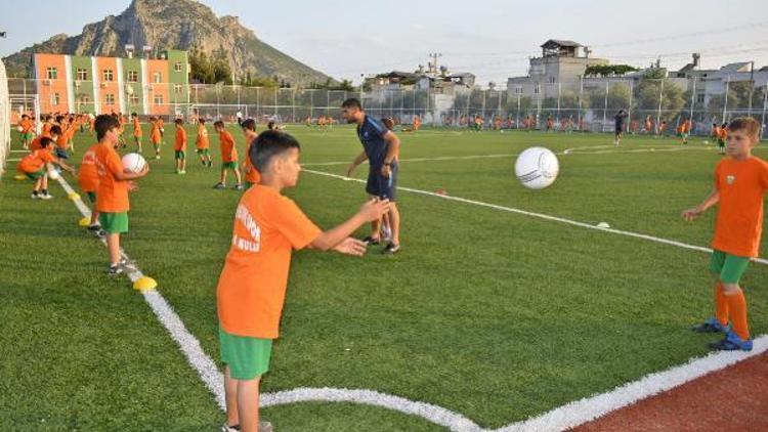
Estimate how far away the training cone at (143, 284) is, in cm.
617.6
